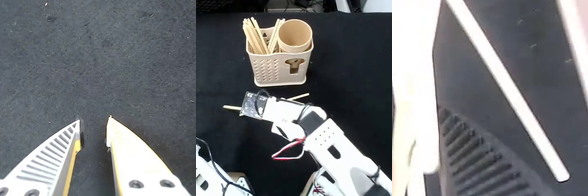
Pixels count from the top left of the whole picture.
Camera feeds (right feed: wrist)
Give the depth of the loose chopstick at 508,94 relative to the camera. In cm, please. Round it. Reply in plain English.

About 23 cm.

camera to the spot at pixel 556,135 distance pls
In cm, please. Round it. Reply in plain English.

It's about 25 cm away.

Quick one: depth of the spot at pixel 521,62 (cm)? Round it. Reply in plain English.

Its depth is about 23 cm.

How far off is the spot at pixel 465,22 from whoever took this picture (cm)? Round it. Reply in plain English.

Looks like 21 cm.

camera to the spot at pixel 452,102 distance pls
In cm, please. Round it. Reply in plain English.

Maybe 22 cm.

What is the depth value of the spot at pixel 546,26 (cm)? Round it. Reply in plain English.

That's 24 cm.

